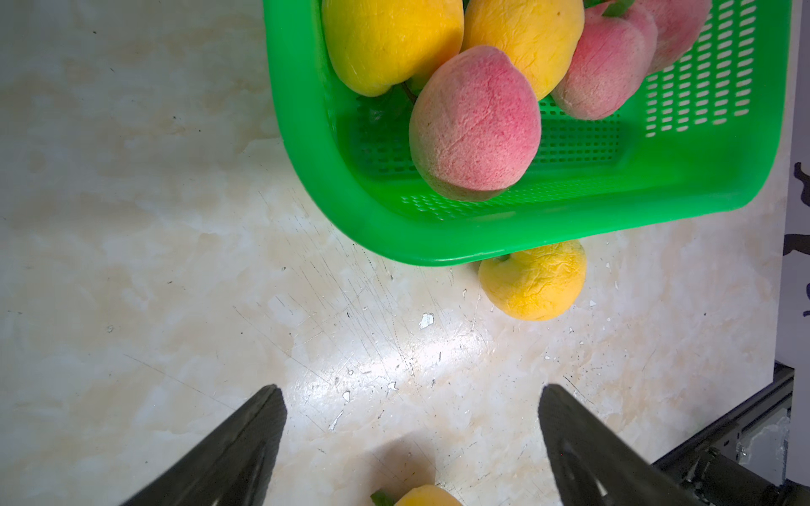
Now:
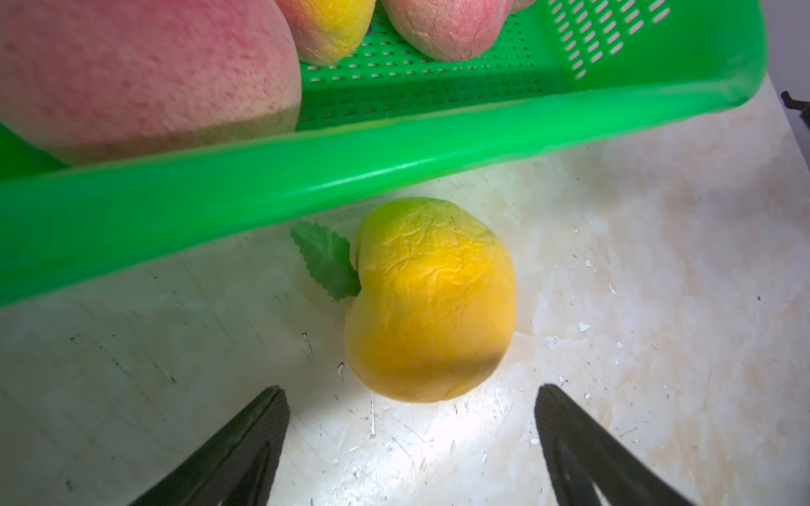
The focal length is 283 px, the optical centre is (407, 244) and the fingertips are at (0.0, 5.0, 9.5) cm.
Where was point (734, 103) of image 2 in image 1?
[732, 208]
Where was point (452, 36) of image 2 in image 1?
[587, 112]
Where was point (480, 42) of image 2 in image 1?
[600, 117]
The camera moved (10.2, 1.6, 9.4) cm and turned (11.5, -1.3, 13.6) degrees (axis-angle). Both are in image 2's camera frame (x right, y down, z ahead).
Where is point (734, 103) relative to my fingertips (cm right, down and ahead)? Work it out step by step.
Match in image 1: (732, 208)
Lens distortion: small
Corrected for the turn = (732, 208) rotated by (-11.5, 1.3, -13.6) degrees = (725, 189)
Shift in y = 189 − 103 = 86 px
Pixels from centre = 189 − 244 = -55 px
Depth = (focal length × move down − pixels from centre × move ahead) ÷ shift = (283 × 1.6 − (-55) × 9.4) ÷ 86 = (452.8 − (-517)) ÷ 86 = 969.8 ÷ 86 = 11.3 cm
Right of the camera ≈ 13.1 cm
Down from the camera ≈ -5.3 cm
From the fingertips = (right, down, depth) − fingertips = (13.1, -5.3, 11.3) − (0.0, 5.0, 9.5) = (13.1, -10.3, 1.8) cm
Between the fingers? no
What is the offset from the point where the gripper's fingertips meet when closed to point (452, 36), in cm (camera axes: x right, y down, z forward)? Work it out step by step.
Match in image 1: (587, 112)
Lens distortion: small
Corrected for the turn = (587, 112) rotated by (-11.5, 1.3, -13.6) degrees = (554, 139)
Shift in y = 139 − 36 = 103 px
Pixels from centre = 139 − 244 = -105 px
Depth = (focal length × move down − pixels from centre × move ahead) ÷ shift = (283 × 1.6 − (-105) × 9.4) ÷ 103 = (452.8 − (-987)) ÷ 103 = 1439.8 ÷ 103 = 14.0 cm
Right of the camera ≈ 2.2 cm
Down from the camera ≈ -9.7 cm
From the fingertips = (right, down, depth) − fingertips = (2.2, -9.7, 14.0) − (0.0, 5.0, 9.5) = (2.2, -14.7, 4.5) cm
Between the fingers? no
